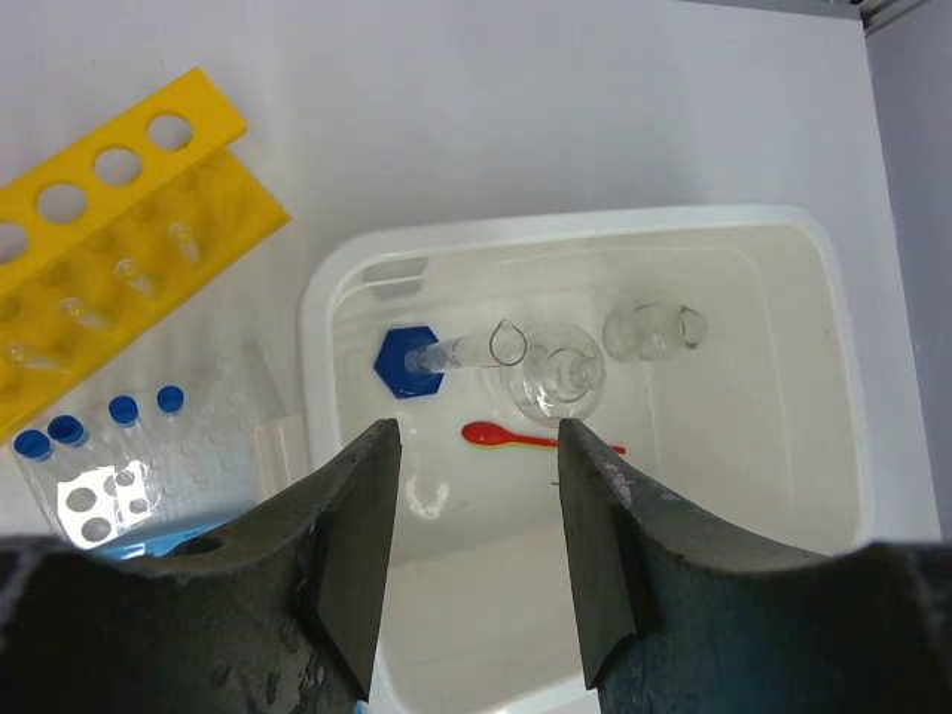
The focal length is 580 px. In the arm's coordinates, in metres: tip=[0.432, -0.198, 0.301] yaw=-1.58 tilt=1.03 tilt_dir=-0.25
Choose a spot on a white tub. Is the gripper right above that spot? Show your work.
White tub: pixel (748, 423)
Going straight down, the gripper lands at: (331, 421)
Offset right in the image ~ 0.287 m
Offset up in the image ~ -0.003 m
Image right, in the arm's axes = (cos(yaw), sin(yaw)) = (cos(-1.58), sin(-1.58)) = (-0.009, -1.000)
Image up, in the arm's axes = (-sin(yaw), cos(yaw)) = (1.000, -0.009)
Move = offset right * image right + offset up * image up = 0.287 * (-0.009, -1.000) + (-0.003) * (1.000, -0.009) = (-0.006, -0.287) m
Goal = tip + move = (0.432, -0.198) + (-0.006, -0.287) = (0.426, -0.485) m
Length of the move = sqrt((-0.006)**2 + (-0.287)**2) = 0.287 m
Lined up (within 0.02 m)? 0.287 >= 0.02, so no
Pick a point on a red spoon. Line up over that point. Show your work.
Red spoon: pixel (491, 435)
Going straight down, the gripper lands at: (331, 421)
Offset right in the image ~ 0.121 m
Offset up in the image ~ -0.011 m
Image right, in the arm's axes = (cos(yaw), sin(yaw)) = (cos(-1.58), sin(-1.58)) = (-0.009, -1.000)
Image up, in the arm's axes = (-sin(yaw), cos(yaw)) = (1.000, -0.009)
Move = offset right * image right + offset up * image up = 0.121 * (-0.009, -1.000) + (-0.011) * (1.000, -0.009) = (-0.012, -0.121) m
Goal = tip + move = (0.432, -0.198) + (-0.012, -0.121) = (0.420, -0.319) m
Length of the move = sqrt((-0.012)**2 + (-0.121)**2) = 0.122 m
Lined up to begin with (within 0.02 m)? 0.122 >= 0.02, so no
